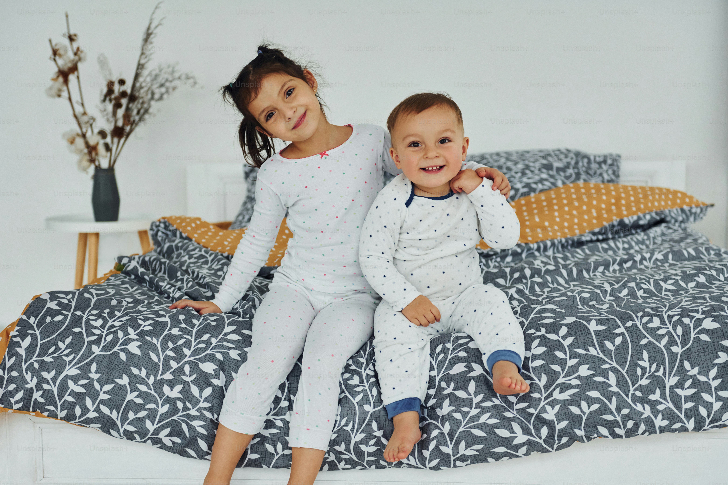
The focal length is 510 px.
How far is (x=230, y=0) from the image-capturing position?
230cm

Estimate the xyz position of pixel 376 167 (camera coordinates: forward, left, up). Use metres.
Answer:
(1.15, -0.03, 0.17)

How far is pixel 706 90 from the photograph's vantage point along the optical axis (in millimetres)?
2248

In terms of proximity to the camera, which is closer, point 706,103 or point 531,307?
point 531,307

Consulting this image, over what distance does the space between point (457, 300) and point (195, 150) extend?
1794 mm

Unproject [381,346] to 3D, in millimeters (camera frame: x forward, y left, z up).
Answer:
(930, -31, -190)

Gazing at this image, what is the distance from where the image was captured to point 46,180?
241 cm

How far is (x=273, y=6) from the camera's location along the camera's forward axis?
230cm

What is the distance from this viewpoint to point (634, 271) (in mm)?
1313

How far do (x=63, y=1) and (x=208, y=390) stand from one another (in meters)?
2.25

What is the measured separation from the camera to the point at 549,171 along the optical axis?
1845mm

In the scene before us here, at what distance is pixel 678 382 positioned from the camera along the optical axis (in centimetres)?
86

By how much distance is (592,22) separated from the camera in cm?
224

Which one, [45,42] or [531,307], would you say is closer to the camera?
[531,307]

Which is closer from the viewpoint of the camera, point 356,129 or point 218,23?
point 356,129

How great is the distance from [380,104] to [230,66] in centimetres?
72

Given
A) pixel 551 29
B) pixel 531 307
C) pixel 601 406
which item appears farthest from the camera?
pixel 551 29

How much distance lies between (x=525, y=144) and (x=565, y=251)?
3.19 ft

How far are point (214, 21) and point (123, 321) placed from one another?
5.84 ft

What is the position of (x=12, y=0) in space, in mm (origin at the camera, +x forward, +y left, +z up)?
(2312, 1601, 1102)

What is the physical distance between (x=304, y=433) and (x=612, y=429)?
0.52 m

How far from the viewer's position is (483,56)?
230 cm

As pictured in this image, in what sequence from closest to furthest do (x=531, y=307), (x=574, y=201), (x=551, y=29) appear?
(x=531, y=307)
(x=574, y=201)
(x=551, y=29)
